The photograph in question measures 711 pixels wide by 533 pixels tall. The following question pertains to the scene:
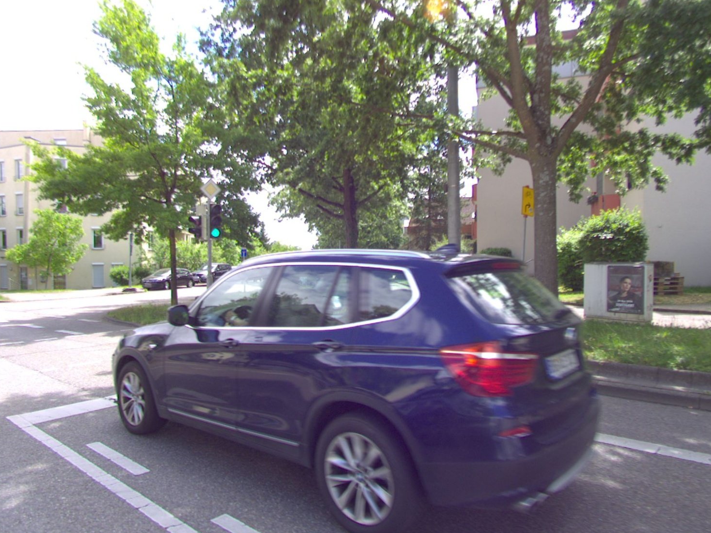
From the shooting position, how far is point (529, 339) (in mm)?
3704

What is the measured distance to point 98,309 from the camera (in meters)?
21.2

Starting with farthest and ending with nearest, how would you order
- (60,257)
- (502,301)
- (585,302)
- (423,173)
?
(60,257) → (423,173) → (502,301) → (585,302)

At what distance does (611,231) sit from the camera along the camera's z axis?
1532 cm

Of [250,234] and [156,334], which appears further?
[250,234]

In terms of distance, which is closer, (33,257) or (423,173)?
(423,173)

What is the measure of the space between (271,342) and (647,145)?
906 cm

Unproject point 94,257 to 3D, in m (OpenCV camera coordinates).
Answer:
(-22.71, -0.74, 41.01)

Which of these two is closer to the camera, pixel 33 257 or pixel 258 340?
pixel 258 340

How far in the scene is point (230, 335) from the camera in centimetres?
1177

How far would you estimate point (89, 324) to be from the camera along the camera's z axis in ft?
50.7

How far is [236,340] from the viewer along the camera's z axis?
35.6 ft

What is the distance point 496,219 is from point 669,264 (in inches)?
488

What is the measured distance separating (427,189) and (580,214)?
429 inches

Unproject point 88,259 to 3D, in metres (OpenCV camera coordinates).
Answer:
(-23.21, -0.61, 40.80)

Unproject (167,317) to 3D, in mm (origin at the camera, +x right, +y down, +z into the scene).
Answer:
(-6247, 1660, 15714)

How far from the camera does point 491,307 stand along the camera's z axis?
2.43 metres

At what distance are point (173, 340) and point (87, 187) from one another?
641 centimetres

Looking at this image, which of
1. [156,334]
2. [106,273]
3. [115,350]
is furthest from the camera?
[106,273]

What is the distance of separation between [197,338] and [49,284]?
1407 inches

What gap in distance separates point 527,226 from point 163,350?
22398 mm

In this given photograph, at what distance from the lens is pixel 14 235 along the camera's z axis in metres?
40.1

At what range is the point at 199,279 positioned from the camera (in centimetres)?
3720
